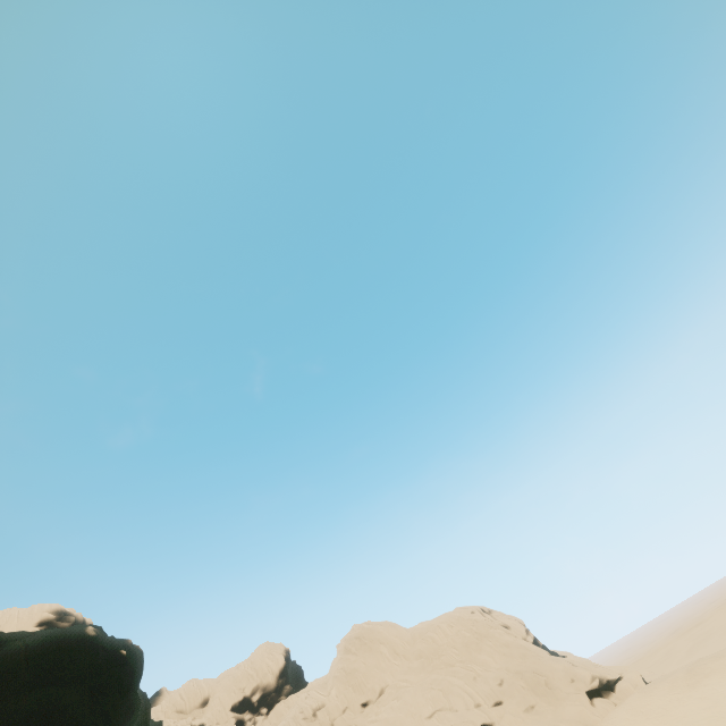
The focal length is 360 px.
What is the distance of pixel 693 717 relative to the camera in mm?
32000

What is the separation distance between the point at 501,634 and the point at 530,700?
368 inches

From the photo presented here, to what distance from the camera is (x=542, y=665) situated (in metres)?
48.5

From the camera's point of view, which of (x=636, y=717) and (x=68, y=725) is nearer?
(x=68, y=725)

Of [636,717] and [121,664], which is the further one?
[636,717]

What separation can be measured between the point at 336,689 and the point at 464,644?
22579mm

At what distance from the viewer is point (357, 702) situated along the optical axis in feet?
185

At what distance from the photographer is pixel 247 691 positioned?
66562 mm

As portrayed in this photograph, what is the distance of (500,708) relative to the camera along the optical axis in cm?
4628

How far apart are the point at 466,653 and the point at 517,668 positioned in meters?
7.79

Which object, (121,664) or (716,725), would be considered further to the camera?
(716,725)

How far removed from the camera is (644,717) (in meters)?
35.8

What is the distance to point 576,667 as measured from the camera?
154ft

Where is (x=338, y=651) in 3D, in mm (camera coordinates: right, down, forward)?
(-4569, 54081, 68000)

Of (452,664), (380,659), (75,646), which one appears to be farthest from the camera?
(380,659)

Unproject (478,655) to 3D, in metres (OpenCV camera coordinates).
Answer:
(17.07, 43.30, 53.81)

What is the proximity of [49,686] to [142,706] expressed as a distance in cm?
1044

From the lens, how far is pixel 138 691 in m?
23.9

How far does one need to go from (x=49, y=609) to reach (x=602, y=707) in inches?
4086

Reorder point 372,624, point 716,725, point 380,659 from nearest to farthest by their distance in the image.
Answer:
1. point 716,725
2. point 380,659
3. point 372,624

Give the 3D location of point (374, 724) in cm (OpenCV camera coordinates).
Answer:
(169, 5126, 5150)

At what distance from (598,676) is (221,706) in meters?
60.9

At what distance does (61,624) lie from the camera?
77.5 m
